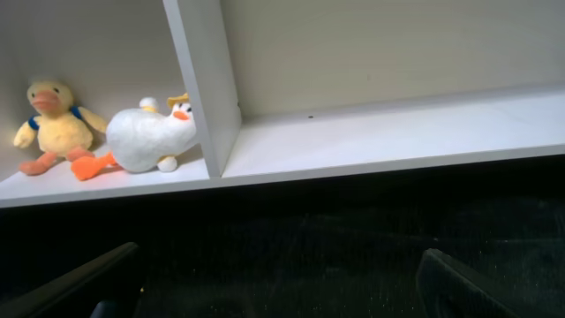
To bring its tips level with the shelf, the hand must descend nine centimetres.
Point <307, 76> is five centimetres above the shelf.
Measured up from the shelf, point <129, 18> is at seventeen centimetres.
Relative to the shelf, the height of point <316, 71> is six centimetres.
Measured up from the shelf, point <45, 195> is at zero centimetres.
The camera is sixteen centimetres above the shelf.
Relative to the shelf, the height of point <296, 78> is five centimetres.
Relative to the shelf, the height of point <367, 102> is zero centimetres.
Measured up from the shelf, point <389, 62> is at six centimetres.
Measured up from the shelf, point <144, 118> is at six centimetres.
